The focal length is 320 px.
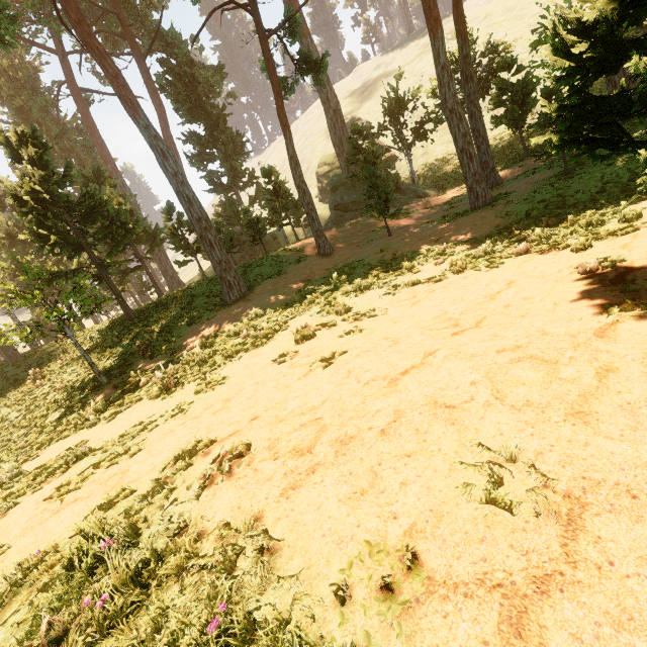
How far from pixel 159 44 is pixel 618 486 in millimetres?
46528

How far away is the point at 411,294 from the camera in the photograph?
9898 mm

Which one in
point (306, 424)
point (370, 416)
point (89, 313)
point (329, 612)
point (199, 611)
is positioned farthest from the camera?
point (89, 313)

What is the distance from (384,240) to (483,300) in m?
10.4

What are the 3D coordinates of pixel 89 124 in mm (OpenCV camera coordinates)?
(-24258, -20590, 33531)

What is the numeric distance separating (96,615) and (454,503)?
10.0ft

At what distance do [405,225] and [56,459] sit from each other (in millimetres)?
17792

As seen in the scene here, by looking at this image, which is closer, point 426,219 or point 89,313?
point 89,313

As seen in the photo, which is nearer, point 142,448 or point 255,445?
point 255,445

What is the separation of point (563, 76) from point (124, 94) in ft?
53.1

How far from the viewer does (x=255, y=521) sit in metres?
3.20

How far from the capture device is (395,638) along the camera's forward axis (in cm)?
195

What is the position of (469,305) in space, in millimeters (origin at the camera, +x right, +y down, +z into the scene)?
(3410, -413, 7551)

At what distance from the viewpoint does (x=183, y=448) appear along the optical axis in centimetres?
536

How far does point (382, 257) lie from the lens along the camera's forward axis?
15008mm

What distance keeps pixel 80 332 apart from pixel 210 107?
28025mm

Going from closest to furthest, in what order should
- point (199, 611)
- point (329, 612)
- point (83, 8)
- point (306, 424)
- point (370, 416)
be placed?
1. point (329, 612)
2. point (199, 611)
3. point (370, 416)
4. point (306, 424)
5. point (83, 8)

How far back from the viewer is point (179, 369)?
37.8ft

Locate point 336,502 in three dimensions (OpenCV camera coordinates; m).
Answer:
(0.12, 1.69, 3.05)

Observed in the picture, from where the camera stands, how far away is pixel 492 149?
2969 centimetres

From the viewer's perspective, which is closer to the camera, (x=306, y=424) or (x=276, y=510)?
(x=276, y=510)

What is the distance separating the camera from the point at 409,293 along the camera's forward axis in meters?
10.1

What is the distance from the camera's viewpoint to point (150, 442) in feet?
21.6
